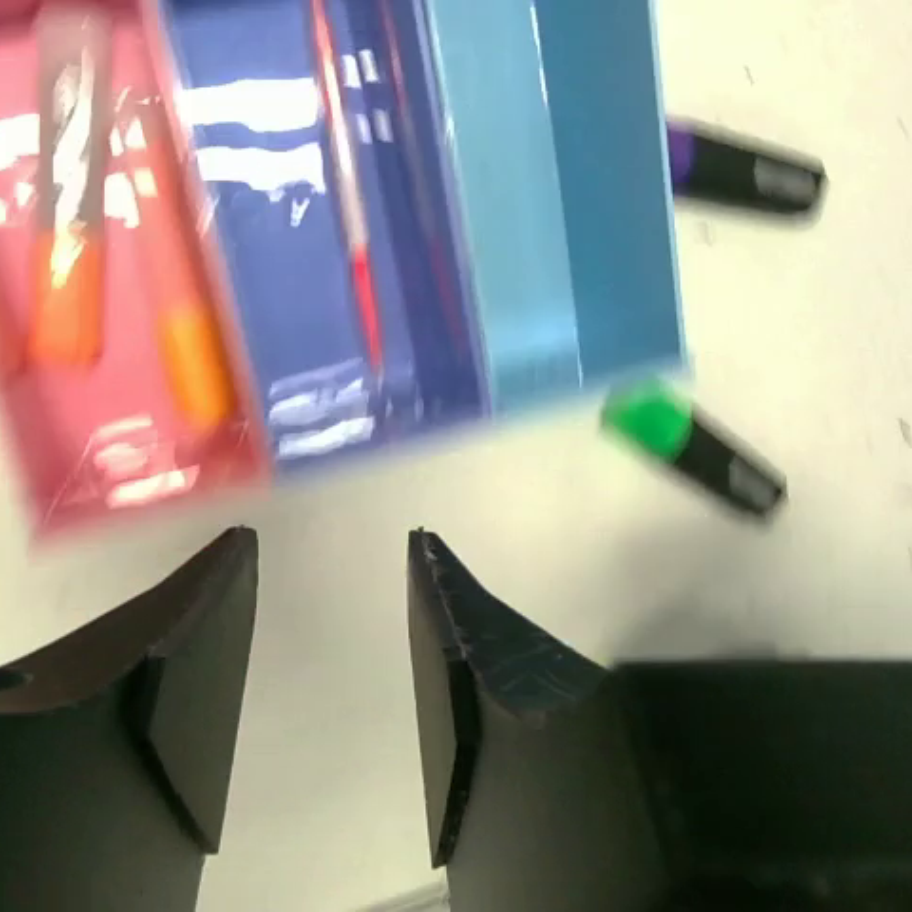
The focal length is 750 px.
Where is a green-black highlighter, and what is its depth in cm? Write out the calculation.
Pixel: (650, 417)
Opposite edges: (681, 472), (712, 422)
Apparent span = √((712 - 681)² + (472 - 422)²) = 59 px
Actual span ≈ 2.6 cm
Distance from the camera = focal length × actual span / apparent span = 750 × 2.6 / 59 = 33.1 cm
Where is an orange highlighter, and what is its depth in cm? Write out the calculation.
Pixel: (73, 33)
Opposite edges: (36, 185), (103, 186)
Apparent span = √((103 - 36)² + (186 - 185)²) = 67 px
Actual span ≈ 2.2 cm
Distance from the camera = focal length × actual span / apparent span = 750 × 2.2 / 67 = 24.6 cm
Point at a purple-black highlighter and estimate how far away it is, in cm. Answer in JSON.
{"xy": [732, 170], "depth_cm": 31.4}
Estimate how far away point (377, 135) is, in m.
0.284
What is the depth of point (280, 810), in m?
0.347
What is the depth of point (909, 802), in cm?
3.0
